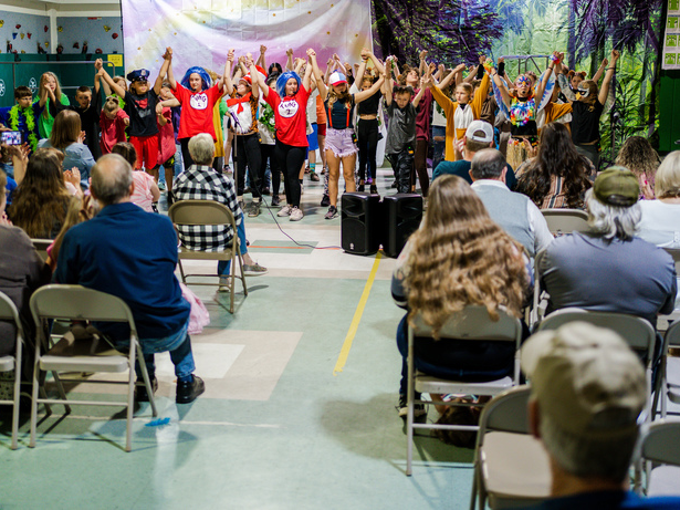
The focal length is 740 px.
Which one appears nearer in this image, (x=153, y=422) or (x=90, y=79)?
(x=153, y=422)

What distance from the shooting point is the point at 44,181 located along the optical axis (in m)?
4.43

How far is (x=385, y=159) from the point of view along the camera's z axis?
14919 millimetres

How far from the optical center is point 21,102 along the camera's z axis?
27.9 feet

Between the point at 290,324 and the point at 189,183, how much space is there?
137 cm

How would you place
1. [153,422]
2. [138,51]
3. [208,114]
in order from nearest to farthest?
[153,422]
[208,114]
[138,51]

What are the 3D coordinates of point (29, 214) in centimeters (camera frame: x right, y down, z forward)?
(-191, -25, 445)

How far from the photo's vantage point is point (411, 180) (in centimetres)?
1021

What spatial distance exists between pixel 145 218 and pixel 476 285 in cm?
163

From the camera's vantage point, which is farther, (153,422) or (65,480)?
(153,422)

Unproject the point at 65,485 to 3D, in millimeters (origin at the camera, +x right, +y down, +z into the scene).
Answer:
(-1175, 986, 3106)

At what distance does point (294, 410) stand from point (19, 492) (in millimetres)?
1400

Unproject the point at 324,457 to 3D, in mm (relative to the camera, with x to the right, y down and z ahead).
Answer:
(-72, 934, 3401)

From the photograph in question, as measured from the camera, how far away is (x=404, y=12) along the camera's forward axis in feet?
43.7

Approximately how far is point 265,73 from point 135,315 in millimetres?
8651

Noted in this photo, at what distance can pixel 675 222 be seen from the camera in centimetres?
418

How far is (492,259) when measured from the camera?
10.2 ft

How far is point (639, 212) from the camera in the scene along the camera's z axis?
3237 millimetres

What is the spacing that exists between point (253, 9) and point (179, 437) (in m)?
9.44

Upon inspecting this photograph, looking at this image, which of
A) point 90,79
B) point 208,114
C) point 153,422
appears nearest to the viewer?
point 153,422

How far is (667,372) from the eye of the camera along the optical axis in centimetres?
332

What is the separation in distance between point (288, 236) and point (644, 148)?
391 centimetres

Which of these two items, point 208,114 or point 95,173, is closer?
point 95,173
